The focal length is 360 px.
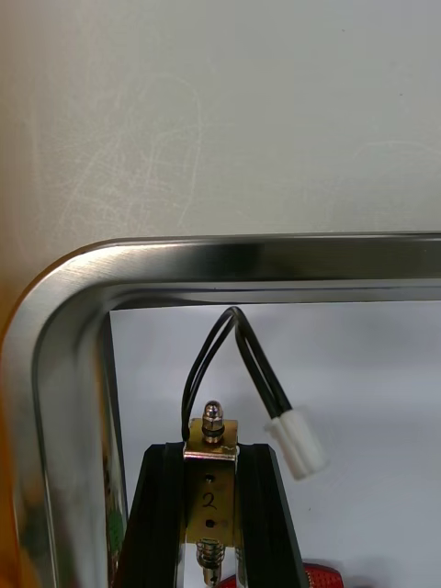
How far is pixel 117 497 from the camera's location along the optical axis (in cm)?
13.1

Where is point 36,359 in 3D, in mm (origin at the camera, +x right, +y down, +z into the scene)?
(-48, 20, 98)

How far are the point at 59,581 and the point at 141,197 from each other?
0.399 feet

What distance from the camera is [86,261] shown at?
9.3 centimetres

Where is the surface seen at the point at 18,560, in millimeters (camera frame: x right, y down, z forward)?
(-57, 82, 106)

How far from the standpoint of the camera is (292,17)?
0.111 m

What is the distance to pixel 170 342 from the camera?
124 mm

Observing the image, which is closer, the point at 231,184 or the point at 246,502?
the point at 246,502

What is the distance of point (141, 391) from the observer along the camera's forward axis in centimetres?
12.7

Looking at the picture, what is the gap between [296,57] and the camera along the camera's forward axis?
11.2 centimetres

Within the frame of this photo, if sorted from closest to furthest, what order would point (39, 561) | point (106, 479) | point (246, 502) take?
point (246, 502)
point (39, 561)
point (106, 479)

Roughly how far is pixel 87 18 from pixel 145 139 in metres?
0.040

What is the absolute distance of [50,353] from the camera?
0.102 m

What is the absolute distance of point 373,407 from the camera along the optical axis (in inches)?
5.01

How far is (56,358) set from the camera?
0.343 feet

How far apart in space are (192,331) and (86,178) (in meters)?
0.062

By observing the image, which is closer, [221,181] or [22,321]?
[22,321]

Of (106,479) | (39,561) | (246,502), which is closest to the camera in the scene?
(246,502)

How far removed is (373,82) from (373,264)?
2.53 inches

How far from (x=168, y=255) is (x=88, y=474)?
8.3 centimetres

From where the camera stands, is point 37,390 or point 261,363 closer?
point 37,390

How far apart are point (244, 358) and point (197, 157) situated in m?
0.069

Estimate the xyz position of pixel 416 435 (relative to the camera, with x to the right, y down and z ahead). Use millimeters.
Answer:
(74, 54, 129)
